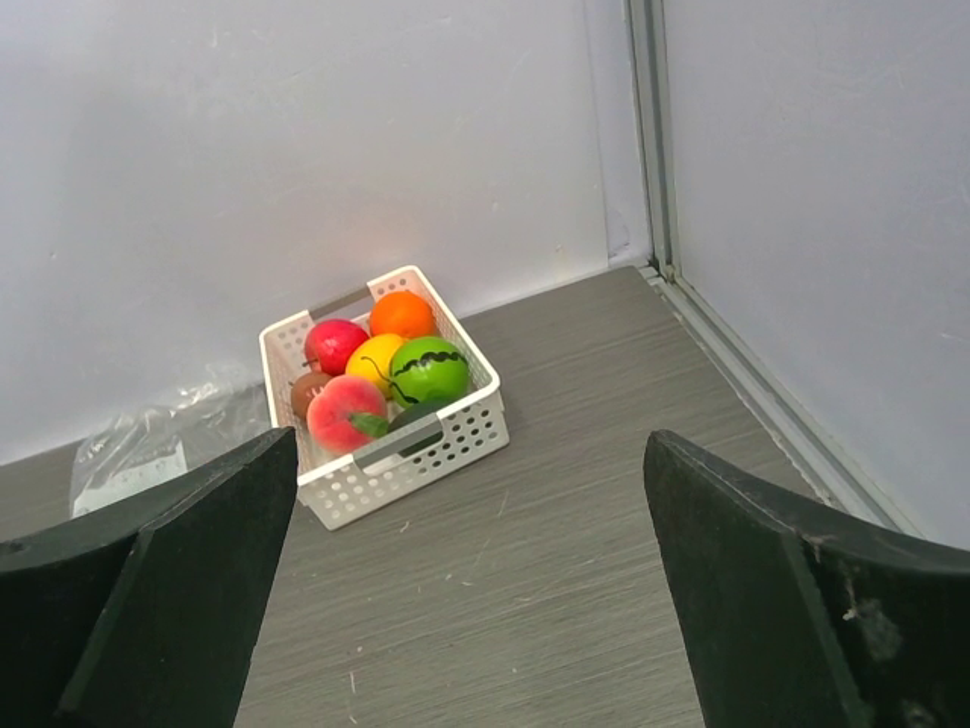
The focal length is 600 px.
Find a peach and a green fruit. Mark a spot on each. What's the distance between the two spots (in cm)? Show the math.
Peach: at (349, 413), depth ≈ 58.8 cm
Green fruit: at (429, 367), depth ≈ 58.9 cm
Difference across the image ≈ 9.1 cm
Depth difference = 58.9 − 58.8 = 0.1 cm
Total distance = √(difference across the image² + depth difference²) = √(9.1² + 0.1²) = 9.1 cm
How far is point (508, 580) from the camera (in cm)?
46.7
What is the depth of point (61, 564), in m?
0.07
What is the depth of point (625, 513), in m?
0.48
